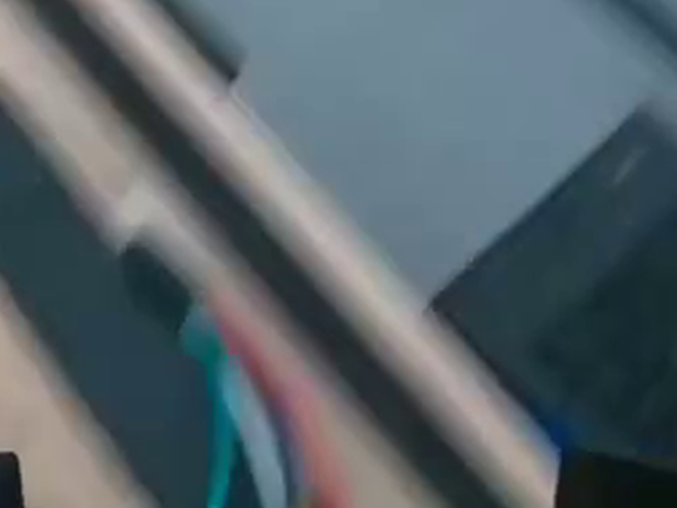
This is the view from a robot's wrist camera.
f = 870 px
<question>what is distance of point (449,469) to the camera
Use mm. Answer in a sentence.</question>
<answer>Point (449,469) appears at a camera distance of 298 mm.</answer>
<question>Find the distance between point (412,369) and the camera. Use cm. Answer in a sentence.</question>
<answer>The distance from the camera to point (412,369) is 31.1 cm.</answer>
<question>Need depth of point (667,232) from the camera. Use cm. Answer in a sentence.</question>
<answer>Seen from the camera, point (667,232) lies at a depth of 65.4 cm.</answer>
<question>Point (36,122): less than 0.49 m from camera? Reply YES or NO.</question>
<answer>YES</answer>
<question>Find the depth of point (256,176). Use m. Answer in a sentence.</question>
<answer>From the lens, point (256,176) is about 0.340 m away.</answer>
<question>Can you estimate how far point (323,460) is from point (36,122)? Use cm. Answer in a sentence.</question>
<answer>Between point (36,122) and point (323,460), the distance is 18.4 cm.</answer>
